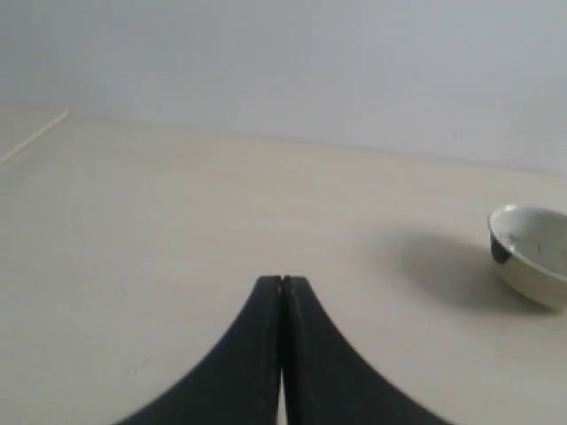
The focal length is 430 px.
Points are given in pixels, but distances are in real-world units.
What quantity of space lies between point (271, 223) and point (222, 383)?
423mm

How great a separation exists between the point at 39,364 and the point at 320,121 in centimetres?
48.1

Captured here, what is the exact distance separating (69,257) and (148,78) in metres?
0.331

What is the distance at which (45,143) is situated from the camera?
1.966ft

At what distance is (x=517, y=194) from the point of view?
0.615 metres

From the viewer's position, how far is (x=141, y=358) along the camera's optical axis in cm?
32.5

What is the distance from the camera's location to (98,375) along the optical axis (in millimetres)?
310

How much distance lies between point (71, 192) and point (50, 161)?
8.5 centimetres

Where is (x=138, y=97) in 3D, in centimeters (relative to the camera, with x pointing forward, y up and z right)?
(66.7, 14.5, -21.8)

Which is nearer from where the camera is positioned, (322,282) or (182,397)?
(182,397)

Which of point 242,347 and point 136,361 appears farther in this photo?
point 136,361

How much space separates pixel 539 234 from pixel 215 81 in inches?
18.13

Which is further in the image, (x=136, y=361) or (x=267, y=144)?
(x=267, y=144)

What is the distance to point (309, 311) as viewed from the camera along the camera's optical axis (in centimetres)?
9.5

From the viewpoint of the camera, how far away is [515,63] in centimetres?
59.4

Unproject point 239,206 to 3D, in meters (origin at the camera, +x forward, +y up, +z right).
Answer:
(0.515, -0.016, -0.050)

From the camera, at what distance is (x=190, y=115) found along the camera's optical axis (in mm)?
677

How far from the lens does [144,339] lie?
0.340 meters

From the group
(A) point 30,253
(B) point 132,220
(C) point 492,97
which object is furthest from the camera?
(C) point 492,97

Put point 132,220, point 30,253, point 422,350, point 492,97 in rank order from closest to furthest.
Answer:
point 422,350 → point 30,253 → point 132,220 → point 492,97

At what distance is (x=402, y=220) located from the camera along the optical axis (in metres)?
0.527

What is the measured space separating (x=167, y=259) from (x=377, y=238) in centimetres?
22.7

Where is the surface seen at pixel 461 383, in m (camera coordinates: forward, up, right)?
(0.336, -0.146, 0.137)
